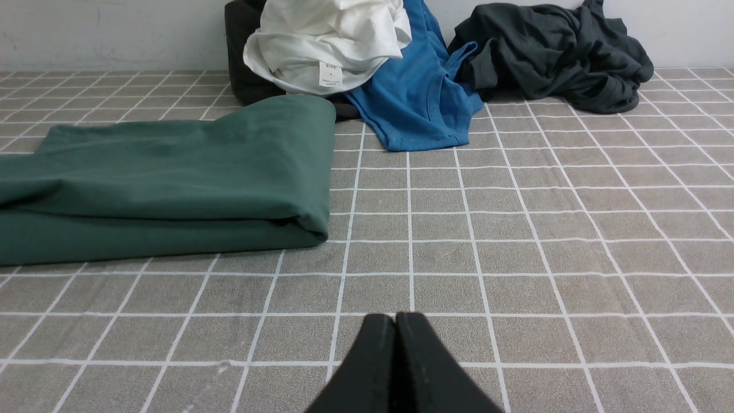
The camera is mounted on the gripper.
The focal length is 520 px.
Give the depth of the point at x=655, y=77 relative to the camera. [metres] ~0.682 metres
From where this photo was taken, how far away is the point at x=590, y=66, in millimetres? ~613 millimetres
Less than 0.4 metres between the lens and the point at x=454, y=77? no
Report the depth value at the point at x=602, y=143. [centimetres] ~53.4 centimetres
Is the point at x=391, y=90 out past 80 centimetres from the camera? no
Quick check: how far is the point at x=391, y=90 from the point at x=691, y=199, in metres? ~0.301 metres
